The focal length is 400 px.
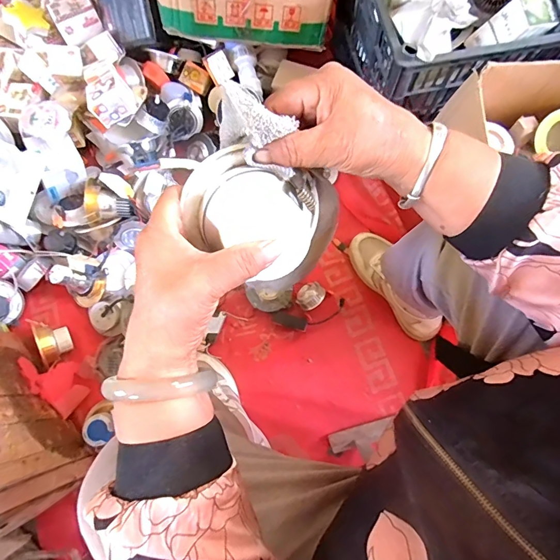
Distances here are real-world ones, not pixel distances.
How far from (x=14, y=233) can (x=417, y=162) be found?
0.80 metres

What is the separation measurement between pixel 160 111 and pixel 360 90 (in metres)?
0.64

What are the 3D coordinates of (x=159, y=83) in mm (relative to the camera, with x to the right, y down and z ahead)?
(-259, -422, 849)

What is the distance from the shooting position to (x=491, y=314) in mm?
387

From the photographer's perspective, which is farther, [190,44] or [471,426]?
[190,44]

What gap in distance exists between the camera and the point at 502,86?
68.1 centimetres

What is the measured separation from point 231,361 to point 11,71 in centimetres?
76.8

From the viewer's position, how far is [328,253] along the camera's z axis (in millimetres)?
844

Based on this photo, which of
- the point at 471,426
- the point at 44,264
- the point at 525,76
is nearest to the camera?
the point at 471,426

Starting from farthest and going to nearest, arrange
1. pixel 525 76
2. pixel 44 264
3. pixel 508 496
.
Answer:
pixel 44 264
pixel 525 76
pixel 508 496

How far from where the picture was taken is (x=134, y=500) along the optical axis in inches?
9.39

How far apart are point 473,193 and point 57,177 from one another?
77.2cm

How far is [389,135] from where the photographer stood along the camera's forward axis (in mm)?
258

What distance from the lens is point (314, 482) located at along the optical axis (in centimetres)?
37.9

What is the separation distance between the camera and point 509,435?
230mm

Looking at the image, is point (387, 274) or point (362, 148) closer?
point (362, 148)

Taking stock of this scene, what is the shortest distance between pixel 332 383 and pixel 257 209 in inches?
22.56

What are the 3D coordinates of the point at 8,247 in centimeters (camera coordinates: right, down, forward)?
(-54.8, -6.5, 79.7)

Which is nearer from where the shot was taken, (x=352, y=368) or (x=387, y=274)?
(x=387, y=274)

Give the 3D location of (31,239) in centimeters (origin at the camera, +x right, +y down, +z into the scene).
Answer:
(-50.4, -8.2, 80.1)

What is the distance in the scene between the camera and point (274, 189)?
279 millimetres

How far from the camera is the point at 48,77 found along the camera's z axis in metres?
0.81

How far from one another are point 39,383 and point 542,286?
76.0cm
